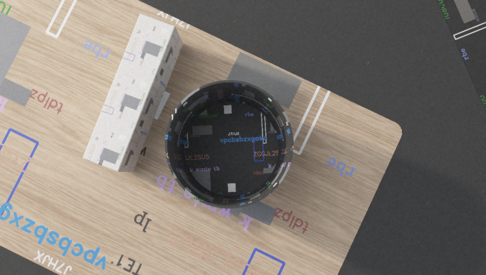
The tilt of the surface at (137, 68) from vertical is 90°.
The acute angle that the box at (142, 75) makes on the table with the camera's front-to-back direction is 21°.
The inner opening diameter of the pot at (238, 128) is 4.4 inches.
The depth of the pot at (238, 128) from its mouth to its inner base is 3.5 inches.
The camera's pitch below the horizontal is 86°.
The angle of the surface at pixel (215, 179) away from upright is 90°.
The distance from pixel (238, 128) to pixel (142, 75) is 4.7 inches.
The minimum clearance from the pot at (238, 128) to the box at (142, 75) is 1.3 inches.
